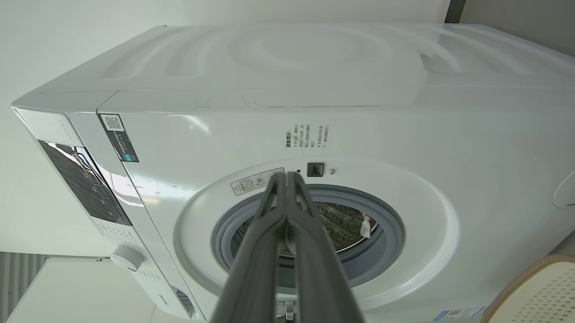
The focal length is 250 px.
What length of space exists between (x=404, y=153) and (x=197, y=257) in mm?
396

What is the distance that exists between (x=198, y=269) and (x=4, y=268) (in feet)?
5.43

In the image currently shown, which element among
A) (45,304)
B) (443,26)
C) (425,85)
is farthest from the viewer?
(45,304)

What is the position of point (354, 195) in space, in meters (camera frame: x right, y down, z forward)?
(0.096, 0.048, 0.363)

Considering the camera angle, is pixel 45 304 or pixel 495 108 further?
pixel 45 304

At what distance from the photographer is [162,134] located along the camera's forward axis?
0.907 feet

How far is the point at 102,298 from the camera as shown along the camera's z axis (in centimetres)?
121.2

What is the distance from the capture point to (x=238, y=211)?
0.38 metres

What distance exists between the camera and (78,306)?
118.5 centimetres

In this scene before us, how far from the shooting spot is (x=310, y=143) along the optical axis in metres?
0.28

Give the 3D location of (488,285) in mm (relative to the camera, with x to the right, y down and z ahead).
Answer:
(418, 258, 510)

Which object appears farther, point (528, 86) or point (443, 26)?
point (443, 26)

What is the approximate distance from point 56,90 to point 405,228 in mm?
534

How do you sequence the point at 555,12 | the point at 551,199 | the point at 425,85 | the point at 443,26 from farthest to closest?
the point at 443,26
the point at 555,12
the point at 551,199
the point at 425,85

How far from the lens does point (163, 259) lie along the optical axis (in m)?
0.44

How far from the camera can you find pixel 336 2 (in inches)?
28.18

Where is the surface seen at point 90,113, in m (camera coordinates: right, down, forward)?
(-0.211, -0.051, 0.261)

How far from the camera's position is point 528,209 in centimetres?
36.2

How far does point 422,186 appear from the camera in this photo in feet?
1.15

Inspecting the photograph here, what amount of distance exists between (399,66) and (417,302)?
0.51 m

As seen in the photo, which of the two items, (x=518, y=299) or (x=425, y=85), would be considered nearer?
(x=425, y=85)

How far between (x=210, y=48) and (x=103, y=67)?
0.571 ft

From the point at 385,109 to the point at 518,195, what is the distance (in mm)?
254
